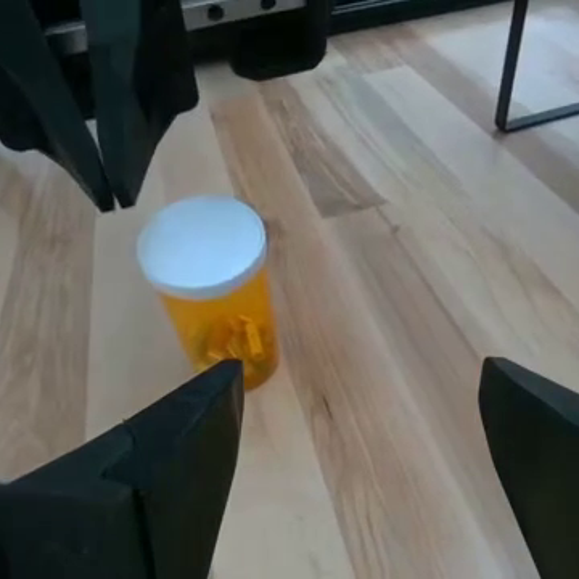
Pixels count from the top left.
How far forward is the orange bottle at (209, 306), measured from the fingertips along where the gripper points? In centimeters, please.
Roughly 7.5 cm ahead of the tips.
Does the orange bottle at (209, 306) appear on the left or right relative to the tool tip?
For the orange bottle at (209, 306), it's left.
